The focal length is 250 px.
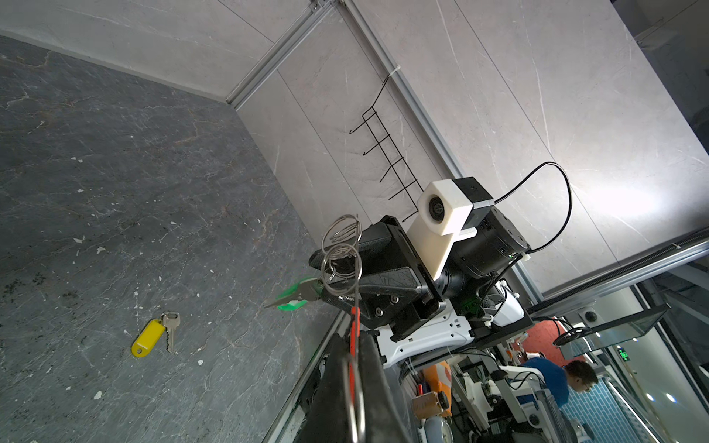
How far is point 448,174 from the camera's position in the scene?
72.1 cm

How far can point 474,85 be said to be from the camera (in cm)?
67.4

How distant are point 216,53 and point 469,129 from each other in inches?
28.26

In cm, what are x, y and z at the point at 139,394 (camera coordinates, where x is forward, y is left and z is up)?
(30.1, 26.1, -21.1)

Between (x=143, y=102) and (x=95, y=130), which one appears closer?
(x=95, y=130)

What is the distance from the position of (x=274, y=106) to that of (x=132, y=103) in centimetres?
40.4

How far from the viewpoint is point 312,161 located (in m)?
0.841

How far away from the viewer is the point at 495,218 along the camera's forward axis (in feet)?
0.809

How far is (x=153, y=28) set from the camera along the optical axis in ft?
1.718

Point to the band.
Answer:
(355, 383)

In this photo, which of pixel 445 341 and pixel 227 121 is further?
pixel 227 121

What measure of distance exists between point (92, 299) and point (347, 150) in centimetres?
64.5

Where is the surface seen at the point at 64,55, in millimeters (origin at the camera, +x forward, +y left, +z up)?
(438, 514, 254)

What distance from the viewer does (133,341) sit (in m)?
0.321

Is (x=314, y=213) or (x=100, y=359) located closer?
(x=100, y=359)

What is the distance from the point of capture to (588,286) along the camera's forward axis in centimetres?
64.2

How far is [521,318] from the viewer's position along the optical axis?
471 millimetres

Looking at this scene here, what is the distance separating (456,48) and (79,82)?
2.695 ft
